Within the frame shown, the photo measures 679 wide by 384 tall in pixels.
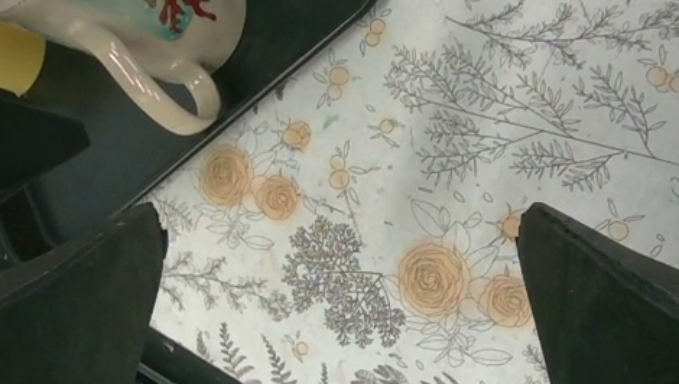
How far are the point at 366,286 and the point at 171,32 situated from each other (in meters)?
0.180

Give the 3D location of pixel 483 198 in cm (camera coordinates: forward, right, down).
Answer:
(33.2, 7.6, 0.3)

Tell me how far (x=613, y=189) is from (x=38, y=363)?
279 millimetres

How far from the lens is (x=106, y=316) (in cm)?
11.6

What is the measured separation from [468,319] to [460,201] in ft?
0.205

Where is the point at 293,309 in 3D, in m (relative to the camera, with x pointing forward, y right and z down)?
(0.379, -0.027, 0.069)

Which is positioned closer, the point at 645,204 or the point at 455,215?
the point at 645,204

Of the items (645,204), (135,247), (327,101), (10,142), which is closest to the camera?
(135,247)

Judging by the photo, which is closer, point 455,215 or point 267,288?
point 455,215

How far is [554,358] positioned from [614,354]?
30 millimetres

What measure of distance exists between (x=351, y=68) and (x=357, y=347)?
0.525 feet

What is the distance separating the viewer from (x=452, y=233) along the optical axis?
0.339m

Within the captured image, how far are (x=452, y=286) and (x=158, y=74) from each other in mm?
211

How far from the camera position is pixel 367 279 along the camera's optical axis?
35.9 centimetres

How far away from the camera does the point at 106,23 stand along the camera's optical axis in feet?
1.026

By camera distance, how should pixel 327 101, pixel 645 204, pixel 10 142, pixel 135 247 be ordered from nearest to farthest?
1. pixel 135 247
2. pixel 10 142
3. pixel 645 204
4. pixel 327 101

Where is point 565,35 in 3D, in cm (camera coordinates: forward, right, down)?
(31.4, 11.6, -8.1)

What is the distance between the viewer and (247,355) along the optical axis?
1.286 ft

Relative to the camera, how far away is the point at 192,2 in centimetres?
34.9

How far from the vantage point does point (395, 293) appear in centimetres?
35.2

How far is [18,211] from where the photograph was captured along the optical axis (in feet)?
1.518

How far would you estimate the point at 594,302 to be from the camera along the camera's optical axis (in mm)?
105

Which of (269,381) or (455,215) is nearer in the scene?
(455,215)
